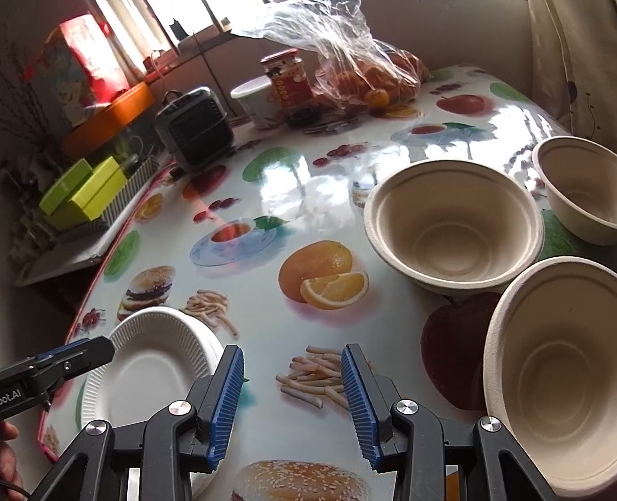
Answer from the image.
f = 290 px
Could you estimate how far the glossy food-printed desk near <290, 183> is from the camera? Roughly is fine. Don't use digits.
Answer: Three hundred fifty millimetres.
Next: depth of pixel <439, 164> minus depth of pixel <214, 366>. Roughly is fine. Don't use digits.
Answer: Forty-two millimetres.
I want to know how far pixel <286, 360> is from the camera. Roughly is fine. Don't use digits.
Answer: One hundred ninety-seven millimetres.
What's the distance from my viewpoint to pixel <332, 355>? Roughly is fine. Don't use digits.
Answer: One hundred eighty-nine millimetres.
